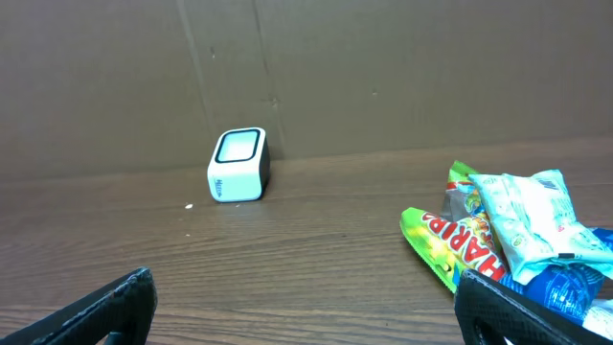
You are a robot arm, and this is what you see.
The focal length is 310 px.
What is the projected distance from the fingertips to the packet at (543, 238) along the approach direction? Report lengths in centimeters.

Approx. 12.8 centimeters.

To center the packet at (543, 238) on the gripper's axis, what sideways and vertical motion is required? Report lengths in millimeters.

It's 188 millimeters to the right and 77 millimeters down in the gripper's frame.

